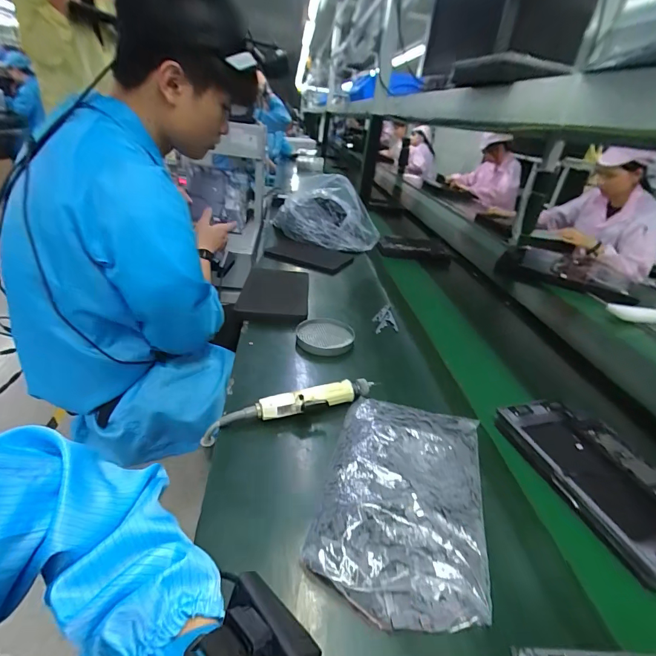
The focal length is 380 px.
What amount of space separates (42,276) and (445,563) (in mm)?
684

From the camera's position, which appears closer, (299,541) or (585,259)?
(299,541)

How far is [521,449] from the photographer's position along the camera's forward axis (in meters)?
0.53

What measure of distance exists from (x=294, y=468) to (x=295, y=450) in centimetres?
3.0

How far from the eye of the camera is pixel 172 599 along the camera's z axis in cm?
24.1

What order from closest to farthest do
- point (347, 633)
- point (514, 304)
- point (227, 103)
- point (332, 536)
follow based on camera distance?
1. point (347, 633)
2. point (332, 536)
3. point (227, 103)
4. point (514, 304)

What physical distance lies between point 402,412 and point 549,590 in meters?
0.25

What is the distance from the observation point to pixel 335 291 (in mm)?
1058

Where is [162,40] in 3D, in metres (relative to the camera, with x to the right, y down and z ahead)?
(-0.236, -0.411, 0.536)

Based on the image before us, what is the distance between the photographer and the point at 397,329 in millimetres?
820

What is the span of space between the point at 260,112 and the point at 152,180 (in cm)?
202.3

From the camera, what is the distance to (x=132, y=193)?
0.57m

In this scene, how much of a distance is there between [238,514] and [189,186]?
988 millimetres

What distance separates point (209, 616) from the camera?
24.0 cm

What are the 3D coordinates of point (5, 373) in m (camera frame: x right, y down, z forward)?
(-0.741, 0.104, 0.862)

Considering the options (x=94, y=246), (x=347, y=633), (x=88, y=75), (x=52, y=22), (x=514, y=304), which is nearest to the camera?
(x=347, y=633)

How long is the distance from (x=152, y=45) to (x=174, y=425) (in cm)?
64.3

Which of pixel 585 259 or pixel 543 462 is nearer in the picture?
pixel 543 462

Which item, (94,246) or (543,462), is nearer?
(543,462)

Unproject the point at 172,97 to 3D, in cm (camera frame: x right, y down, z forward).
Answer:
(-25.0, -37.2, 60.5)

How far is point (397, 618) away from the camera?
343 mm

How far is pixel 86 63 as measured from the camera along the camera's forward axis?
1578 millimetres

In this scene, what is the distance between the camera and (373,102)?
66.87 inches
